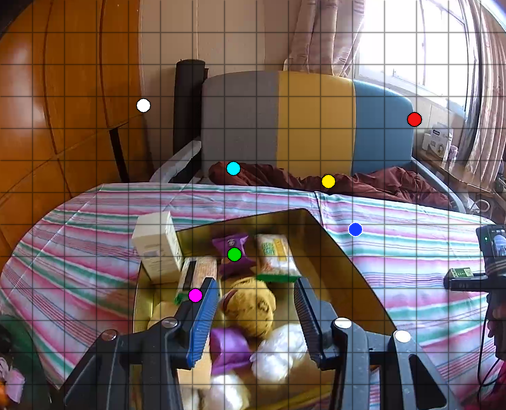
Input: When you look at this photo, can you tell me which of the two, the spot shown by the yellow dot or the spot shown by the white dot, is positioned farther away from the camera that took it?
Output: spot shown by the white dot
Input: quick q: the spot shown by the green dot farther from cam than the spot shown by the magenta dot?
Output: Yes
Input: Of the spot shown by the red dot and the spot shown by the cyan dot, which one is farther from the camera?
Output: spot shown by the red dot
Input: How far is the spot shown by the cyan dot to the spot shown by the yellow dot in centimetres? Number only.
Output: 27.4
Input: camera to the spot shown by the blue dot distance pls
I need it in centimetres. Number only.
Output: 38.9
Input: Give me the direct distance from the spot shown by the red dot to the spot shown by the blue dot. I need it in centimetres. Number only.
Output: 131.4
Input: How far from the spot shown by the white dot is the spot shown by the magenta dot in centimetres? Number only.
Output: 140.1
